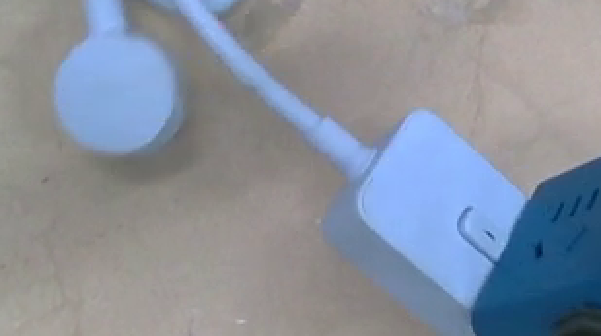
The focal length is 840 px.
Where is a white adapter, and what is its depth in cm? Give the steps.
Pixel: (423, 214)
Edges: (428, 325), (516, 221)
Size in the image = √((516 − 428)² + (325 − 221)²) = 136 px
Real size ≈ 3.8 cm
Depth = focal length × real size / size in the image = 840 × 3.8 / 136 = 23.5 cm
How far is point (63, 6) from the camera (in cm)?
26.9
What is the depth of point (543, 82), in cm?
35.8
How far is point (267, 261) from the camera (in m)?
0.30
